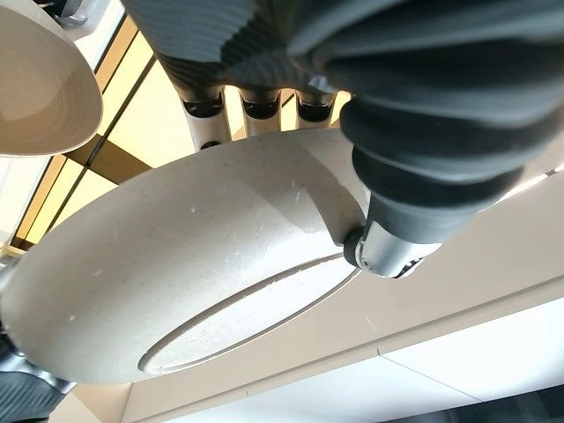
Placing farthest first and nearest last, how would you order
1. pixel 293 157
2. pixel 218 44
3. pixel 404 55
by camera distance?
pixel 293 157 > pixel 218 44 > pixel 404 55

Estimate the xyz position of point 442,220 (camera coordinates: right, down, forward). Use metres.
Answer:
(0.037, -0.002, 0.066)

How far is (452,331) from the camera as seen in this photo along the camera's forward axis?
1.682 feet

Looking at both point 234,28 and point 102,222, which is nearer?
point 234,28

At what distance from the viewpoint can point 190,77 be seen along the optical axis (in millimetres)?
89

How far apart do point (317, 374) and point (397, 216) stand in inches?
25.58

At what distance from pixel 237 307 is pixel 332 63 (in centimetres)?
9.4

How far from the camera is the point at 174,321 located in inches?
3.88

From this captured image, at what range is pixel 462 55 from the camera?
0.044 meters

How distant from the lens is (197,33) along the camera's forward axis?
0.221 feet

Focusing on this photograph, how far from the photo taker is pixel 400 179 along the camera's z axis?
63mm

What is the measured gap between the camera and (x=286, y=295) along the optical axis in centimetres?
14.1

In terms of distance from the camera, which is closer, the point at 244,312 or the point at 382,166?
the point at 382,166

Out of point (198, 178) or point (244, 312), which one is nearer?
point (198, 178)

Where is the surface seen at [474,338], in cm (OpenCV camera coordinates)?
(35.9, 21.5, 53.2)

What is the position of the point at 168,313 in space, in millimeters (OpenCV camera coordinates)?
(-42, 30, 98)

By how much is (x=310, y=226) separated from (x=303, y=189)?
15mm

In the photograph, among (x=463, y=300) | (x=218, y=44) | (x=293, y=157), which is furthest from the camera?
(x=463, y=300)

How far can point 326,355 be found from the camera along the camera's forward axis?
63.6 cm

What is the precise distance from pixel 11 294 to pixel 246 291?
0.083 meters

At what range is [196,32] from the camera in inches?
2.63

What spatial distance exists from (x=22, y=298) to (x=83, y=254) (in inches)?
1.17

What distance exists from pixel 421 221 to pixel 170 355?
0.123 meters
